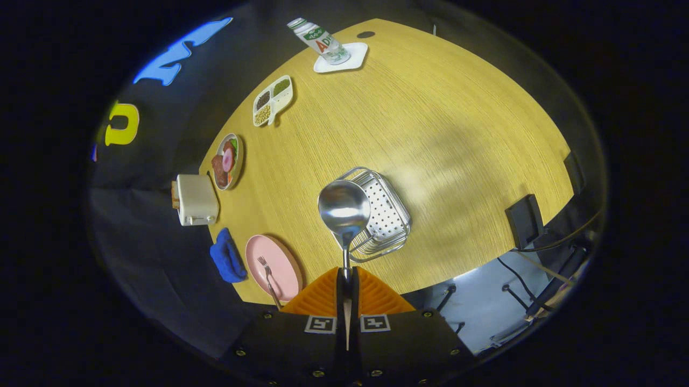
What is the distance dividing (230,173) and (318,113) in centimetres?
36.4

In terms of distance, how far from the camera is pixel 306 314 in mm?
73

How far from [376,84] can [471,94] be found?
0.188 m

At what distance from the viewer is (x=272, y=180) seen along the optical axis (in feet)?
1.284

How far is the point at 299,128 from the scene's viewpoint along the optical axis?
359mm

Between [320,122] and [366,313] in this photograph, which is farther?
[320,122]

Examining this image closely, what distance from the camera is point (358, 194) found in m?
0.136

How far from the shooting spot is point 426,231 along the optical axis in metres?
0.245

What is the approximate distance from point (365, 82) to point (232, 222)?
589 millimetres

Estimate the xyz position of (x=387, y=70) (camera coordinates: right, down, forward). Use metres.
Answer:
(0.082, -0.312, 0.263)

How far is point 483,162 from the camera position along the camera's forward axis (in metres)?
0.202

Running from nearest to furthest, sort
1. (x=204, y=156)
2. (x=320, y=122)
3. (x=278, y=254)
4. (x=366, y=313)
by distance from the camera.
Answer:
1. (x=366, y=313)
2. (x=320, y=122)
3. (x=278, y=254)
4. (x=204, y=156)

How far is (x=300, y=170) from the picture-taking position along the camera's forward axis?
35.3cm

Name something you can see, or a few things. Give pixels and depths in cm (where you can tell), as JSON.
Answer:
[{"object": "white toaster", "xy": [196, 199]}, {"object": "blue cloth", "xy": [227, 257], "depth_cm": 43.8}, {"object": "wooden table", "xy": [441, 134], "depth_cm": 23.1}, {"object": "wire cutlery holder", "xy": [385, 212]}, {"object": "bottle", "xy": [318, 40]}, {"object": "metal spoon", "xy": [344, 208], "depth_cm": 13.4}]

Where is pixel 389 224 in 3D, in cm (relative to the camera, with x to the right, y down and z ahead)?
(6.2, 4.2, 26.0)

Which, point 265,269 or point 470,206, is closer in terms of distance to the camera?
point 470,206

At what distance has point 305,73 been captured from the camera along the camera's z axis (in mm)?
362

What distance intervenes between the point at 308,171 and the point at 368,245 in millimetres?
200
